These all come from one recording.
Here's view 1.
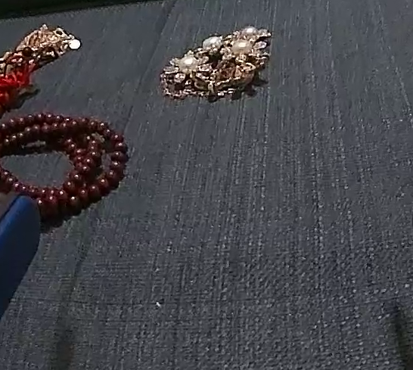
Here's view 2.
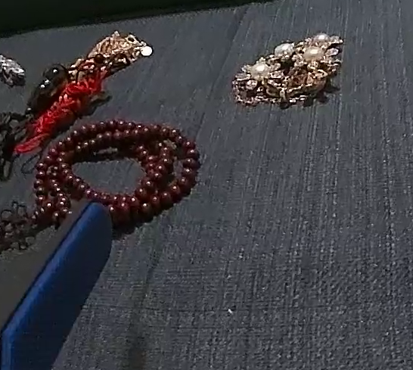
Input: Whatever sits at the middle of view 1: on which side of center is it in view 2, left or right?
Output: Right.
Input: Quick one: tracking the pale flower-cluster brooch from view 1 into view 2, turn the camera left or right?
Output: Right.
